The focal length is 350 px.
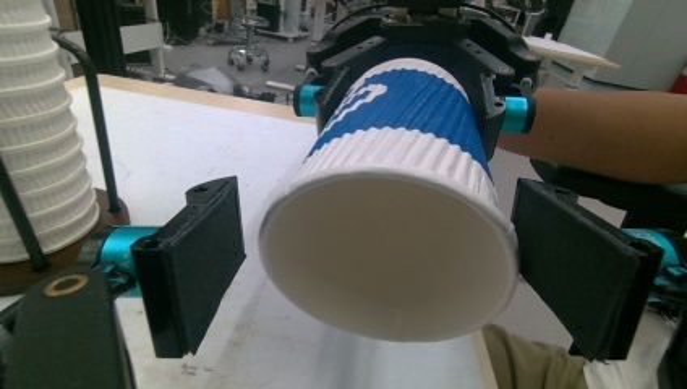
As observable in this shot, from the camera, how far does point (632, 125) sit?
30.3cm

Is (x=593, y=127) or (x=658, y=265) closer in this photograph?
(x=658, y=265)

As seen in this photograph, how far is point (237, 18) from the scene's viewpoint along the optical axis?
12.249 ft

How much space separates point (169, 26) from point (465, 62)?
151.20 inches

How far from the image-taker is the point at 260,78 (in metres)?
2.834

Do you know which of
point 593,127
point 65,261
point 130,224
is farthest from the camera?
point 593,127

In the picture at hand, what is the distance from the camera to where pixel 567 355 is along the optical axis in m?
0.333

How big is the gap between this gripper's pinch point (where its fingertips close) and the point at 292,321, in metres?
0.135

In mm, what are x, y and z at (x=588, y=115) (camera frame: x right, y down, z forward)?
(215, -69, 306)

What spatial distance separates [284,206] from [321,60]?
0.120 metres

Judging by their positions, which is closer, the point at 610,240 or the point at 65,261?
the point at 610,240

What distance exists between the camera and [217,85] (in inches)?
72.79

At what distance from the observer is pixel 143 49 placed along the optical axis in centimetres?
221.9

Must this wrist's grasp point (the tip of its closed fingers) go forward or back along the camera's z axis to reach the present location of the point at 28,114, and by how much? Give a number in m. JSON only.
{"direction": "forward", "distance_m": 0.071}

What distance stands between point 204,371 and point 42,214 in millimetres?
135

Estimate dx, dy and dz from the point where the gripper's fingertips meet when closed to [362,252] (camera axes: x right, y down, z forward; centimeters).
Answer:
(-0.4, 0.9, -1.2)

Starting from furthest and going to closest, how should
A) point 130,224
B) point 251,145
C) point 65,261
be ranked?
point 251,145 > point 130,224 > point 65,261

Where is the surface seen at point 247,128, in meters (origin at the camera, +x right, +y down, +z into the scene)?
(-0.126, -0.085, 0.460)

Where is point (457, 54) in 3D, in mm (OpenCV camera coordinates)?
(60, -73, 184)

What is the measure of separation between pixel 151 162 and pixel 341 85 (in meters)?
0.266

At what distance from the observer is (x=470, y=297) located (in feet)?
0.340

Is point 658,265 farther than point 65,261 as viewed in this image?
No

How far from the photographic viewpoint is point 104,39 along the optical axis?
112.3 centimetres

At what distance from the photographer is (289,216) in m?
0.098

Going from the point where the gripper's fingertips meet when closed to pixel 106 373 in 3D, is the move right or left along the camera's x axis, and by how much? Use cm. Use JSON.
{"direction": "left", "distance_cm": 4.1}

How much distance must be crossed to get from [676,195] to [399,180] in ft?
1.328

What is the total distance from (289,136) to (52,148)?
0.280m
